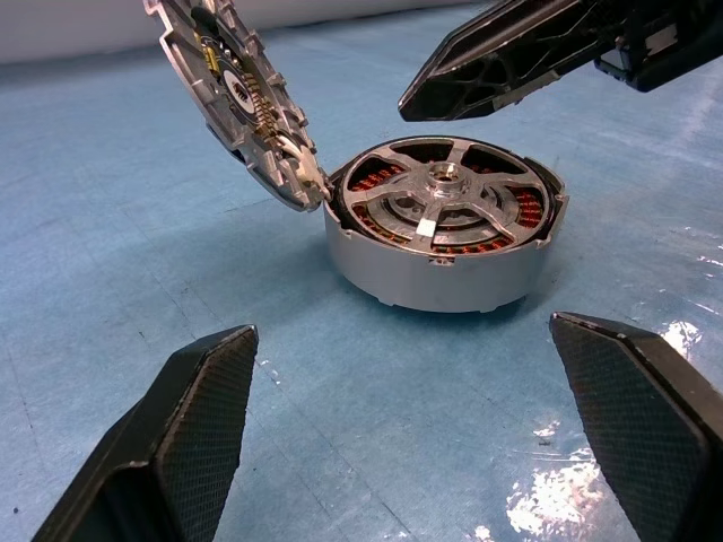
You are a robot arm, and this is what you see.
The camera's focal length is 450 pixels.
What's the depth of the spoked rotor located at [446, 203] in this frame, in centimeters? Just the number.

16.4

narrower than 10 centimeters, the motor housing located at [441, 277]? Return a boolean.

true

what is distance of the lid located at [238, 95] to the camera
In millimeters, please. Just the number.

145

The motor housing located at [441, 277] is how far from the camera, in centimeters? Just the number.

14.6

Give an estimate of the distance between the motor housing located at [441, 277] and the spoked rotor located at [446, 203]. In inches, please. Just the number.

1.3

